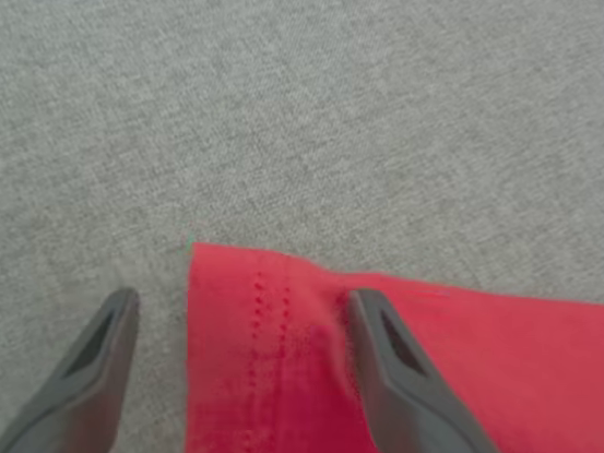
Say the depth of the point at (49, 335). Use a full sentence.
The distance between the lens and the point at (49, 335) is 95 millimeters.

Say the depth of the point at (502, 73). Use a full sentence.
The distance between the lens and the point at (502, 73) is 160 millimeters.

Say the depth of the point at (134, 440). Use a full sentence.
The distance between the lens and the point at (134, 440) is 92 millimeters.

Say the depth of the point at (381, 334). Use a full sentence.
The distance between the lens and the point at (381, 334) is 94 millimeters.

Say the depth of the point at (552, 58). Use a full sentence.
The distance between the lens and the point at (552, 58) is 169 millimeters.

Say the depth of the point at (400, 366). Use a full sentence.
The distance between the lens and the point at (400, 366) is 86 millimeters.

